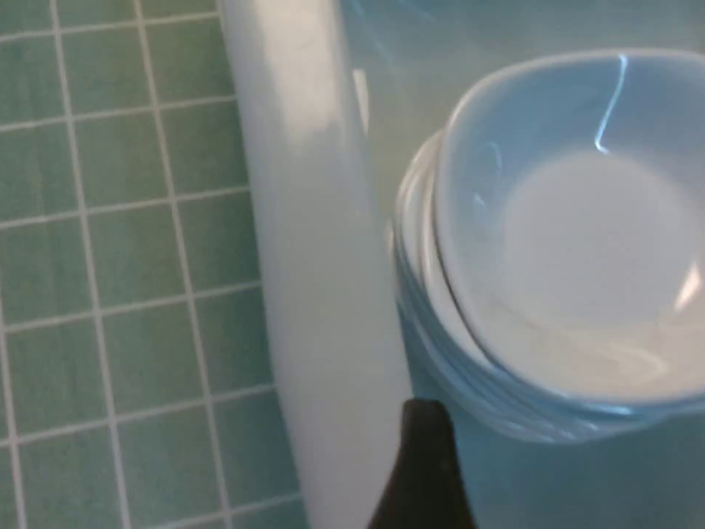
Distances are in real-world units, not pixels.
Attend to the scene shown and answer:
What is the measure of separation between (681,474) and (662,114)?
0.158 metres

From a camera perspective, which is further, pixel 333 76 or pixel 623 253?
pixel 623 253

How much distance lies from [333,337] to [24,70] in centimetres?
24.3

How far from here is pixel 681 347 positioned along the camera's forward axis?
228mm

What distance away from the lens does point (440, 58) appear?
0.339m

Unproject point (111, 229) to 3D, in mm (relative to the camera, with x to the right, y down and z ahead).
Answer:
(-107, -15, 296)

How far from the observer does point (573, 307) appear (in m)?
0.242

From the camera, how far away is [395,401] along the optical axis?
15.1 cm

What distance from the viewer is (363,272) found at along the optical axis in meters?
0.158

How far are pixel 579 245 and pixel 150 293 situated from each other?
0.585 feet

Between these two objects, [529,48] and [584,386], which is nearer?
[584,386]

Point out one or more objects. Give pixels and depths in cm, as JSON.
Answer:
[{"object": "top dish", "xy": [601, 220], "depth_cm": 25.3}]

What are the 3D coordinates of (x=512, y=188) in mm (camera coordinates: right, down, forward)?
(60, -29, 251)

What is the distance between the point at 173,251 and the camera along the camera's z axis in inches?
11.71

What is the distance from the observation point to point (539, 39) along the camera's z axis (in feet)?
1.144

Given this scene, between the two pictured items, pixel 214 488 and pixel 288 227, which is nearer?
pixel 288 227

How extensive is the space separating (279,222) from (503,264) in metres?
0.112

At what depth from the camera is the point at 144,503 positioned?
0.870ft
